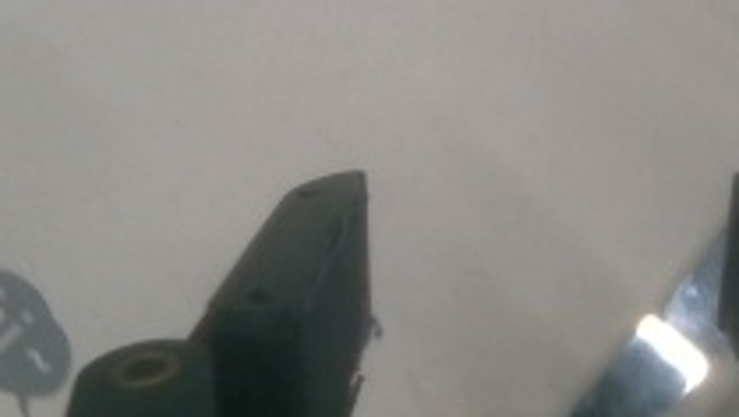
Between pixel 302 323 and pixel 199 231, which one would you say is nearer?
pixel 302 323

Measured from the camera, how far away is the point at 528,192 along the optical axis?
0.165m

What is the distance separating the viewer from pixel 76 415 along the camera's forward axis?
65 mm

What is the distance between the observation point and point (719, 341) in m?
0.149

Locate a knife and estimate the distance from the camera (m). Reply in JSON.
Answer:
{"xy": [666, 344], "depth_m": 0.150}

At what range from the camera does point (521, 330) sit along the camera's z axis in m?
0.156

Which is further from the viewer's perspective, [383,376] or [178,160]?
[178,160]

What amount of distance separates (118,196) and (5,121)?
3.4 cm

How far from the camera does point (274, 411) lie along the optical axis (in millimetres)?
74

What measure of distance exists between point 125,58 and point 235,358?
5.19 inches

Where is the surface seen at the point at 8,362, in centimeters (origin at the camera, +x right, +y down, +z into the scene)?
(-7.2, 3.1, 16.7)

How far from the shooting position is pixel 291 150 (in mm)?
175

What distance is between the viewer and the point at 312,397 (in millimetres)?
77

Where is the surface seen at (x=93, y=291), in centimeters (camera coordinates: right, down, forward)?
(-5.7, 1.7, 17.0)

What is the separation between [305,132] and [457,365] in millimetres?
62

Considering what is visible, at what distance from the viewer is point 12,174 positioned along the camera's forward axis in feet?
0.592

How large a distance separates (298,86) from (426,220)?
4.4cm

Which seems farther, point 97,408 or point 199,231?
point 199,231
